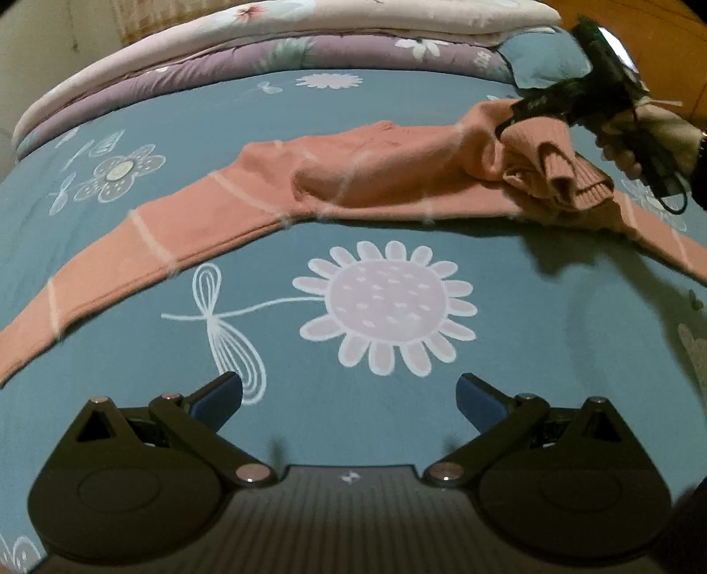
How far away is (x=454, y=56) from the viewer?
26.69 inches

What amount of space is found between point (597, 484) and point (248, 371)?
0.726ft

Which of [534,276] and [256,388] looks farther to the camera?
[534,276]

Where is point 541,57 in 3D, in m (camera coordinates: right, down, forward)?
(0.510, -0.637, 0.585)

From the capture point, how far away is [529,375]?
0.720 ft

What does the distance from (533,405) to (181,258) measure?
0.969ft

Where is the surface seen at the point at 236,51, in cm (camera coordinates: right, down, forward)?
(-29.6, -64.2, 64.3)

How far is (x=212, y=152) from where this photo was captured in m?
0.42

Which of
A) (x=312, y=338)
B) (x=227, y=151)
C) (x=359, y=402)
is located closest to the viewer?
(x=359, y=402)

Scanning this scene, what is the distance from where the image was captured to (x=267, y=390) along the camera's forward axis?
0.721 ft

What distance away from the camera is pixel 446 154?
0.29 metres

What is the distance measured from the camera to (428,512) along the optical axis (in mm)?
48

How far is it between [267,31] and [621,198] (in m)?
0.86

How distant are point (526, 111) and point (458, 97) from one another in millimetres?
417

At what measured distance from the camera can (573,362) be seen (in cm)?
22.4

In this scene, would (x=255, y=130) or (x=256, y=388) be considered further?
(x=255, y=130)

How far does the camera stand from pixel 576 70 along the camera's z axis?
0.57 metres
